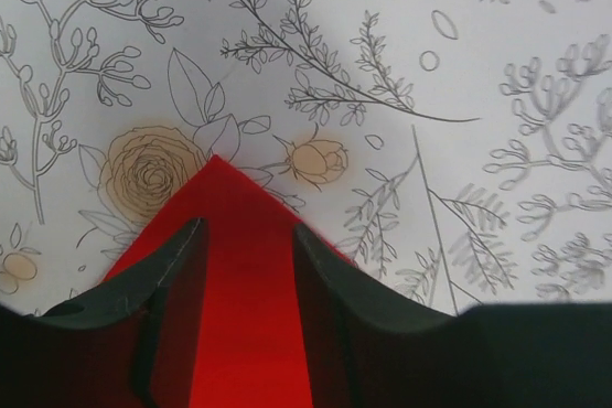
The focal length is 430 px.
fingertip-to-red cloth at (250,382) distance (inches) = 2.9
